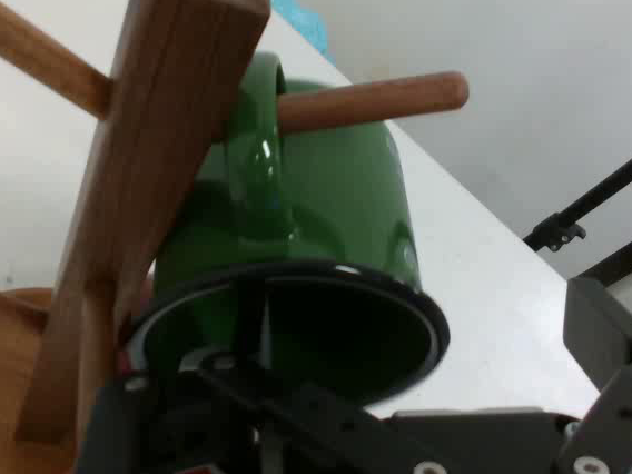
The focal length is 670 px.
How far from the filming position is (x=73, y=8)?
574 mm

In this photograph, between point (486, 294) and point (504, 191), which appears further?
point (504, 191)

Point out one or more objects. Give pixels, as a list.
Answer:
- green mug (334, 216)

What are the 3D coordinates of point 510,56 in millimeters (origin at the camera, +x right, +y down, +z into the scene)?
(265, -248, 930)

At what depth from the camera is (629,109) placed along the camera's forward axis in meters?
0.915

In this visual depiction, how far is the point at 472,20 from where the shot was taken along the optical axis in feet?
3.008

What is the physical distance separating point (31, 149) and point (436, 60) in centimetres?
65.7

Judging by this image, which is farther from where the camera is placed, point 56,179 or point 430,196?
point 430,196

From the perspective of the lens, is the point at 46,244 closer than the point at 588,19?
Yes

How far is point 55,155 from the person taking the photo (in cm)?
48.5

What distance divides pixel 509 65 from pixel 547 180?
0.208m

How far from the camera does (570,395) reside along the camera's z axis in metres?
0.610

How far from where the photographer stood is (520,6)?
877 mm

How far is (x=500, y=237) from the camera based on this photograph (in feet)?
2.276

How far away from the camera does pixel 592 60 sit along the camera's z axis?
0.888 m

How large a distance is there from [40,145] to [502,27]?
0.650 m

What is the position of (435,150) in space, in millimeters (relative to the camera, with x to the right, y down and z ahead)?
(193, -140, 1093)

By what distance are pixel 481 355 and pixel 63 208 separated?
360mm
